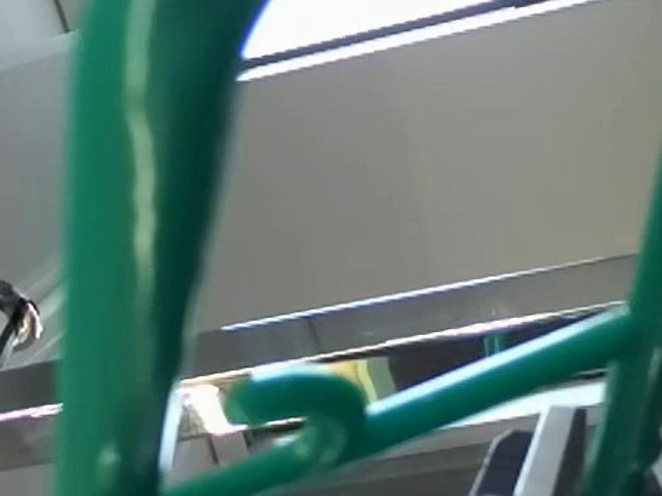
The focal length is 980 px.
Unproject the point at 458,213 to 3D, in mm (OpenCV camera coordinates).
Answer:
(467, -123, 3543)

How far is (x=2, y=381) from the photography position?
0.326m

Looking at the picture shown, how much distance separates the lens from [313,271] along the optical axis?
369.7cm

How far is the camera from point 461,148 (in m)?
3.486

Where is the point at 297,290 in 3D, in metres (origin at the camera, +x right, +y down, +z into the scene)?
(-0.122, 0.164, 3.726)

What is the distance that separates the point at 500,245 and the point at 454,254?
170mm

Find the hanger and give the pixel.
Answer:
(494,374)

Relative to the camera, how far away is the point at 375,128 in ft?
11.562

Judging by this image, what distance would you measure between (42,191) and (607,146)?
201.1 cm

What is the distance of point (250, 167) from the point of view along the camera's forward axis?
11.924 ft

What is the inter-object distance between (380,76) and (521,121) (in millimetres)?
518

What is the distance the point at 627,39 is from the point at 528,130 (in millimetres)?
438

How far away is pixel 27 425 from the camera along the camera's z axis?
12.25 inches

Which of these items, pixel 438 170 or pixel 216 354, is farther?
pixel 438 170

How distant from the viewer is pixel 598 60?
333.8 cm

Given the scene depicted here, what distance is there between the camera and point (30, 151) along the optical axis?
2.178 m

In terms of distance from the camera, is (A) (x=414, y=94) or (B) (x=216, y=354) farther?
(A) (x=414, y=94)

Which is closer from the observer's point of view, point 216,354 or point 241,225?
point 216,354
